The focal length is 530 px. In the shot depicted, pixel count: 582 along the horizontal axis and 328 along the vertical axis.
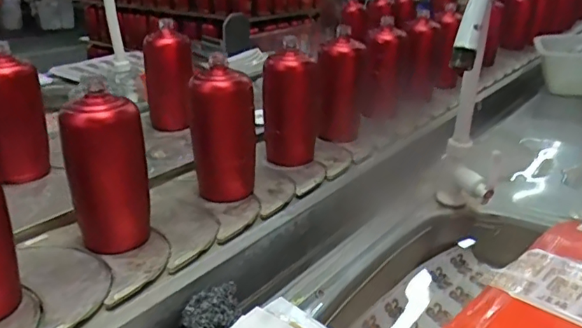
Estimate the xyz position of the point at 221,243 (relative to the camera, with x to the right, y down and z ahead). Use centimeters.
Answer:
(-8.1, 9.3, 62.3)

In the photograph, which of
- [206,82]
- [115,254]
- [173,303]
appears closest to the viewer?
[173,303]

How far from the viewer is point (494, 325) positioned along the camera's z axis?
0.503 meters

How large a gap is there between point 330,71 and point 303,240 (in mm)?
317

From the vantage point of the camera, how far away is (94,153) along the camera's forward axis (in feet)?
1.793

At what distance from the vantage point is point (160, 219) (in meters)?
0.662

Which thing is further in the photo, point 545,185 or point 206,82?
point 545,185

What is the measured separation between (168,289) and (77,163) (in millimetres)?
163

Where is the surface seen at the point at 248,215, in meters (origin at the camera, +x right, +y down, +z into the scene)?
(-0.052, 0.064, 0.658)

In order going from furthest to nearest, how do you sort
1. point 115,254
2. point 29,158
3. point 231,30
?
point 231,30 > point 29,158 > point 115,254

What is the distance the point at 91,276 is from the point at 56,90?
31.90 inches

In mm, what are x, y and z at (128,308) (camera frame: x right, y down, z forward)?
(-153, 135, 501)

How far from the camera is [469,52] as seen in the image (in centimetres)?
51.5

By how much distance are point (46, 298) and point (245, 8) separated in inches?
62.91

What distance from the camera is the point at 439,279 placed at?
676 millimetres

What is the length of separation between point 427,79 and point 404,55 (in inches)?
4.57

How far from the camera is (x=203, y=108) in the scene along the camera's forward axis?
0.659 m

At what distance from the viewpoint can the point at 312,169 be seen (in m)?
0.800

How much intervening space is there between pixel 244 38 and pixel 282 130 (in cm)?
76.7

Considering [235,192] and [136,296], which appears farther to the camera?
[235,192]

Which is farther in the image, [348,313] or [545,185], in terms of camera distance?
[545,185]

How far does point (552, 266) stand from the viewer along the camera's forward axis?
1.947 feet

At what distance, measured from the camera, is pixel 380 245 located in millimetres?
669
